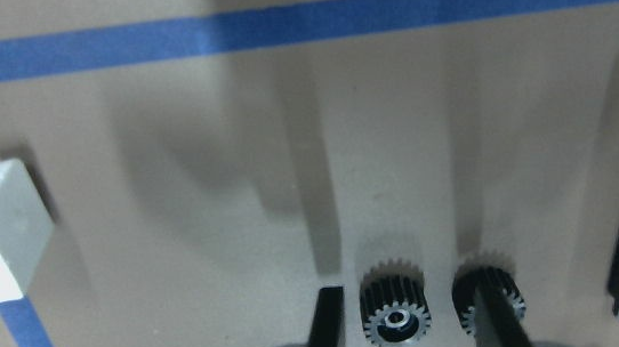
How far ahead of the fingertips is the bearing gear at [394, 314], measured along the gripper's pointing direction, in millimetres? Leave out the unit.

9

